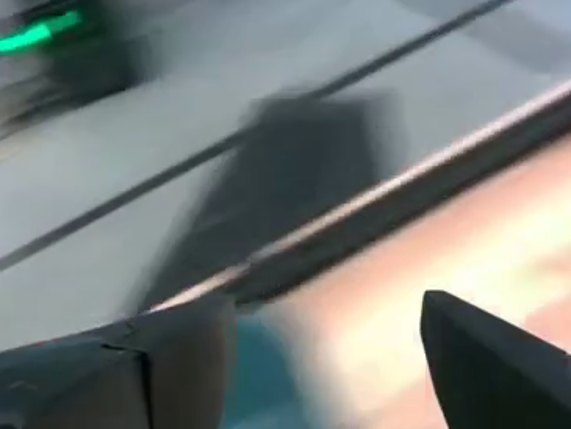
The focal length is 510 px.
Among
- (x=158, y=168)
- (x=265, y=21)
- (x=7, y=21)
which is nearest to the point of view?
(x=158, y=168)

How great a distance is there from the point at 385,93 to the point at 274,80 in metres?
0.504

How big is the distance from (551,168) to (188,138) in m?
1.808

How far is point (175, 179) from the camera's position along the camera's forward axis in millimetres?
1885

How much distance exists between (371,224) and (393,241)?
18 mm

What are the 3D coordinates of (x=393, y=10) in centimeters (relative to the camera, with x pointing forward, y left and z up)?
(225.4, -47.4, 89.8)

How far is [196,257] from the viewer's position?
76.4cm

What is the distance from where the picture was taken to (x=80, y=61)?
232.9cm

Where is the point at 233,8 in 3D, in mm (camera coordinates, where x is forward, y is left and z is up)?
(2709, 275, 1091)

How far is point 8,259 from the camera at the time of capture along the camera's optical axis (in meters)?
1.853

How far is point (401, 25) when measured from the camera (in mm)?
2147

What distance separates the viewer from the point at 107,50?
2314mm

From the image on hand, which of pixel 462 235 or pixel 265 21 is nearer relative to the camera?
pixel 462 235

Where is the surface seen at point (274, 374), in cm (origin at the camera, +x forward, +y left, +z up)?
(26.1, 0.6, -8.3)

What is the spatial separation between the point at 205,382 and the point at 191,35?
2776 mm

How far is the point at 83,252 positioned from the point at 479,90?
147.3 cm

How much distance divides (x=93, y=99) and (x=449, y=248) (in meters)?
2.449

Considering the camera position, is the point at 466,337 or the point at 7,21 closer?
the point at 466,337

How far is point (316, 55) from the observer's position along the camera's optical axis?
217.0 cm

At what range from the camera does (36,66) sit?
2.316 metres

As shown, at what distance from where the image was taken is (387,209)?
343 mm

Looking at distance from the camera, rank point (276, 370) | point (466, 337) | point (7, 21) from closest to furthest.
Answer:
point (466, 337) → point (276, 370) → point (7, 21)
